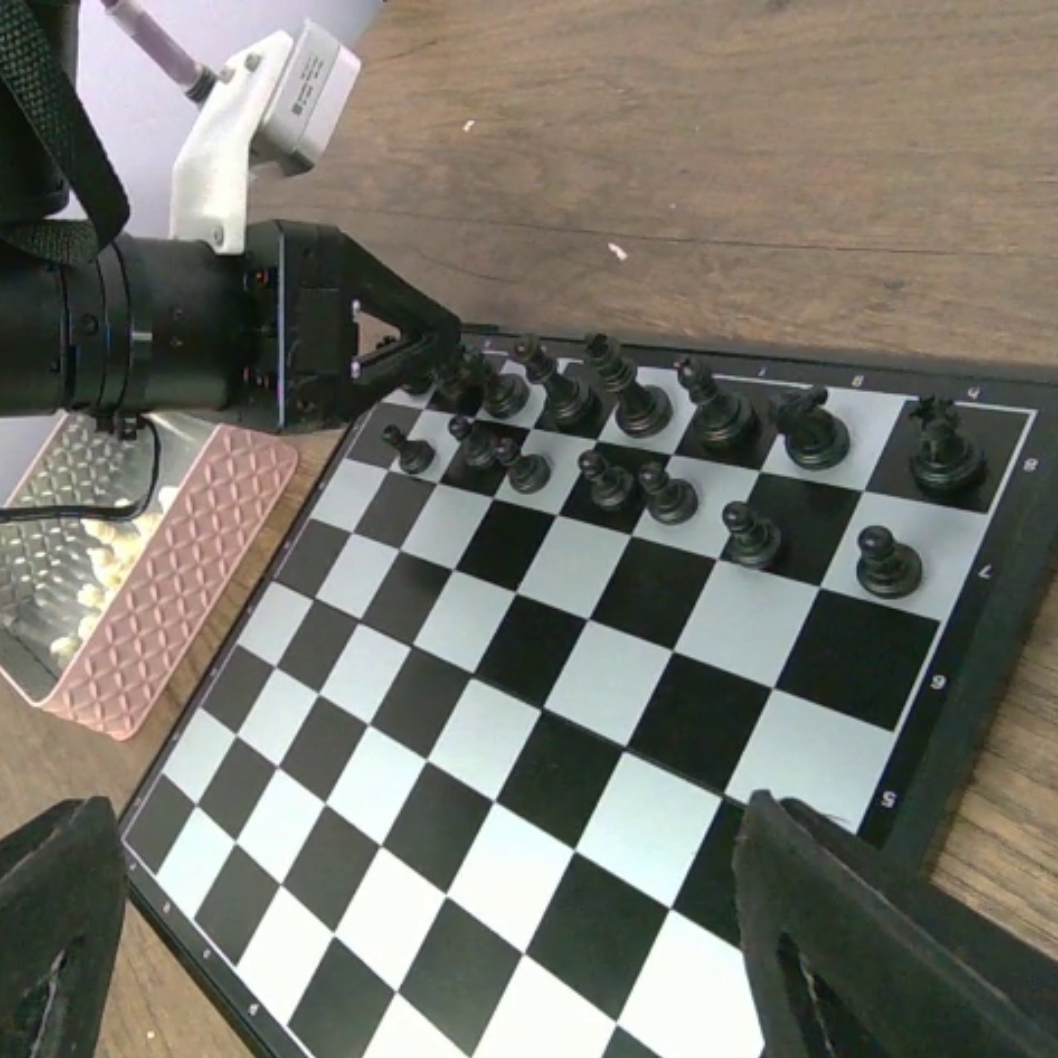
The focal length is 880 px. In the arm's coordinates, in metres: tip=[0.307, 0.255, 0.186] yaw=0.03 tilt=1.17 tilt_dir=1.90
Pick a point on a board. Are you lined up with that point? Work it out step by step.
Board: pixel (435, 815)
Spot straight below the gripper: (809, 1026)
Error right in the image ≈ -0.101 m
Error up in the image ≈ 0.067 m
Image right, in the arm's axes = (cos(yaw), sin(yaw)) = (cos(0.03), sin(0.03)) = (1.000, 0.030)
Image up, in the arm's axes = (-sin(yaw), cos(yaw)) = (-0.030, 1.000)
Move = error right · image right + error up · image up = -0.101 · (1.000, 0.030) + 0.067 · (-0.030, 1.000) = (-0.103, 0.064) m
Target = tip + move = (0.307, 0.255) + (-0.103, 0.064) = (0.204, 0.319) m
Distance to move = √((-0.103)² + 0.064²) = 0.121 m
Lined up (within 0.02 m)? 0.121 ≥ 0.02, so no
